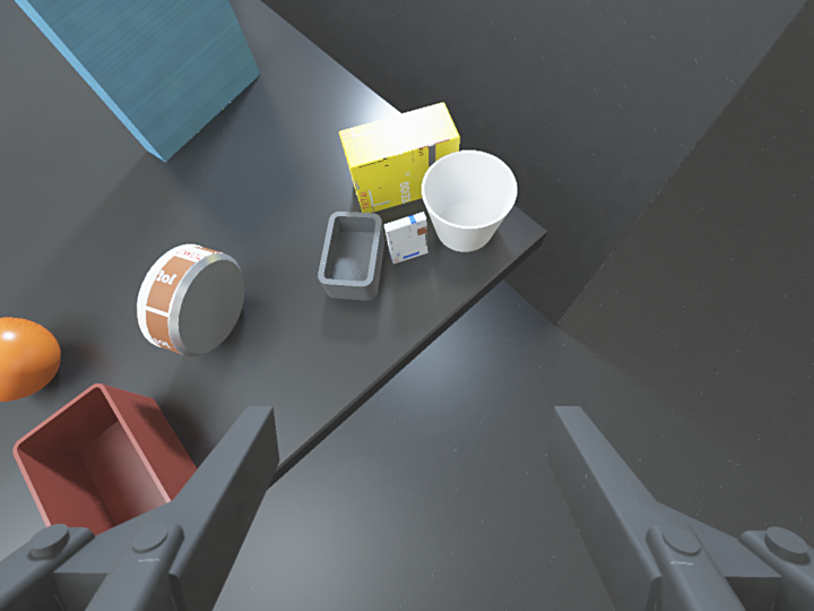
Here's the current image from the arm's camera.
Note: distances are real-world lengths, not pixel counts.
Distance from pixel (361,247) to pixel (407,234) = 5.9 centimeters
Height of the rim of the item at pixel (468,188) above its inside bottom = 5.5 centimeters
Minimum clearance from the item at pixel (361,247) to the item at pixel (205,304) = 6.5 centimeters
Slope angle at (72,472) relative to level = 90 deg
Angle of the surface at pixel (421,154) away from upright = 1 deg
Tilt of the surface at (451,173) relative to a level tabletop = 79 deg
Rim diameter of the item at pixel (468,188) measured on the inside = 7.3 centimeters
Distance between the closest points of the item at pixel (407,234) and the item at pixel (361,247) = 0.8 centimeters
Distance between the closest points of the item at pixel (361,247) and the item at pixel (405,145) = 1.7 centimeters
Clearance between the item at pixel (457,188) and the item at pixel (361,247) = 4.2 centimeters
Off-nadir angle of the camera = 22 deg
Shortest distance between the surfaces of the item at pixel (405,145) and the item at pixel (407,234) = 5.2 centimeters
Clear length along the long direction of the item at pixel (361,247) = 6.2 centimeters
